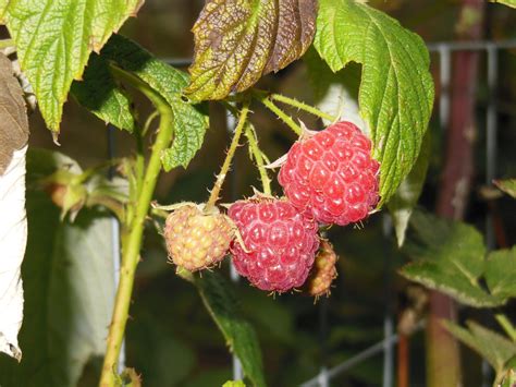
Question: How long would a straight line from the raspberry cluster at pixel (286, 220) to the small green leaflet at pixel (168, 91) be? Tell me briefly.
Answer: About 0.04 m.

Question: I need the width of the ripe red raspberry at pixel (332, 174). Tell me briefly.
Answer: It measures about 0.02 m.

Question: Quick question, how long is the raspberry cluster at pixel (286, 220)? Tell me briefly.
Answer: 0.04 m.

